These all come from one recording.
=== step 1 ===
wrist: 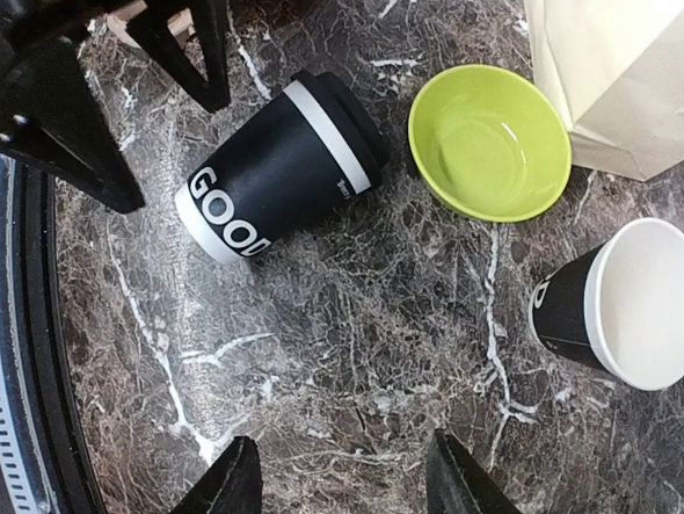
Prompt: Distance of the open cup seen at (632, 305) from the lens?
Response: Roughly 16.0 cm.

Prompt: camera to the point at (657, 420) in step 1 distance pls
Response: Roughly 24.5 cm.

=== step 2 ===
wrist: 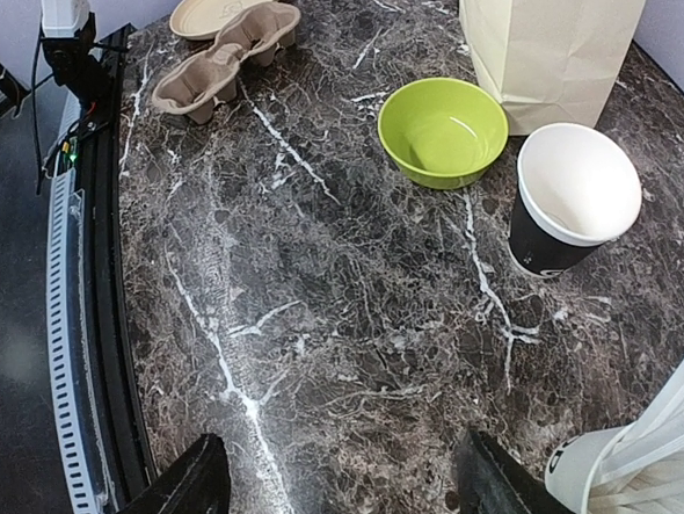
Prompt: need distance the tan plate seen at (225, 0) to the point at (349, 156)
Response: Roughly 42.2 cm.

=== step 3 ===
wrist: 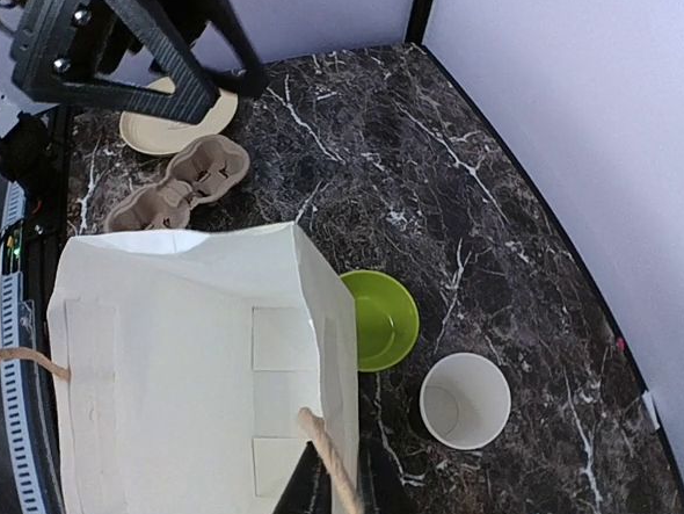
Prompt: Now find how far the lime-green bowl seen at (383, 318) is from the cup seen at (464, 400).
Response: Roughly 13.9 cm.

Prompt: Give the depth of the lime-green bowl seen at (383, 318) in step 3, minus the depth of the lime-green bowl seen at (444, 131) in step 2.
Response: 9.3 cm.

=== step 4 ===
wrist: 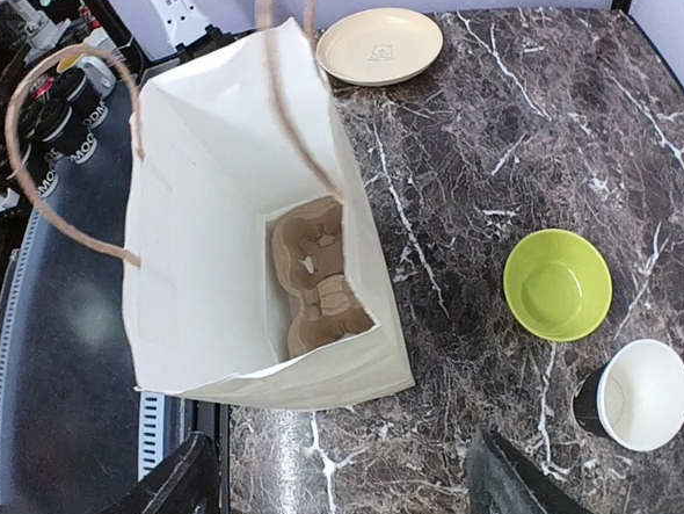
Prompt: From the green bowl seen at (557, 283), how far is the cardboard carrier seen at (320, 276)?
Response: Roughly 25.9 cm.

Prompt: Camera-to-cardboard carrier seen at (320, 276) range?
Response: Roughly 44.5 cm.

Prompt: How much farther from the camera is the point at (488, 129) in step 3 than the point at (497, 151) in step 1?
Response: 39.3 cm.

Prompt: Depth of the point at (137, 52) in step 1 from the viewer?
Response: Roughly 31.2 cm.

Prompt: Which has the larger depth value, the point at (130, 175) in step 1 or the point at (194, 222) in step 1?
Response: The point at (194, 222) in step 1.

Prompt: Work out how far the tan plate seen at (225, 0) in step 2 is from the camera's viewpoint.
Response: Roughly 55.1 cm.

